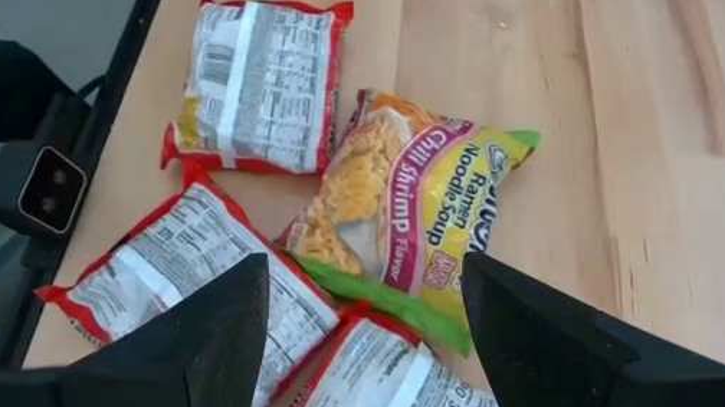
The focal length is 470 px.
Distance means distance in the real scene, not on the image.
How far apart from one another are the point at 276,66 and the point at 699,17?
327 millimetres

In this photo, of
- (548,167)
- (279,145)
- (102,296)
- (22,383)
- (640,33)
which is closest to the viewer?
(22,383)

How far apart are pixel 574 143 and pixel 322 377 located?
0.225 meters

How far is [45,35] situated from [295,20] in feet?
4.853

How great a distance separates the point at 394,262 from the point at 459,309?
0.131 feet

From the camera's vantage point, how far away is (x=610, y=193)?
309mm

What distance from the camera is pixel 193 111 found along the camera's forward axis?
10.86 inches

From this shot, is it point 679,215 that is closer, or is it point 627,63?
point 679,215

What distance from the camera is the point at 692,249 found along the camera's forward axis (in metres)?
0.297

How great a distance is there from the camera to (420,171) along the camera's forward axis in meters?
0.260

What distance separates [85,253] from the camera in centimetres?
27.8

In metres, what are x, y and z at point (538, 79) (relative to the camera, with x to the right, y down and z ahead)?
(0.126, -0.089, 0.343)

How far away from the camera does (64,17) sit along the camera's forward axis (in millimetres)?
1395

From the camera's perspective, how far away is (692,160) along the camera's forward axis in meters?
0.321

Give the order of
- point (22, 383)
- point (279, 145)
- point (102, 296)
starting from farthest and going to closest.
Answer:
point (279, 145), point (102, 296), point (22, 383)

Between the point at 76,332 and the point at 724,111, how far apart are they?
44.5 centimetres

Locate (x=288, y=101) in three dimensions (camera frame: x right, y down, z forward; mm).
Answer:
(-47, -64, 287)

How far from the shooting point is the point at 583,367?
0.068m

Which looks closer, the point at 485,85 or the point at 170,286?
the point at 170,286

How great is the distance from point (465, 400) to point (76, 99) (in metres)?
0.299

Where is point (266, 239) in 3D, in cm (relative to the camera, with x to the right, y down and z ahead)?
(-5.4, 2.0, 25.9)

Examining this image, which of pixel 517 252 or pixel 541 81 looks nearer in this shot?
pixel 517 252

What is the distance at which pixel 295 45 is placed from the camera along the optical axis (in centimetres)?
29.9
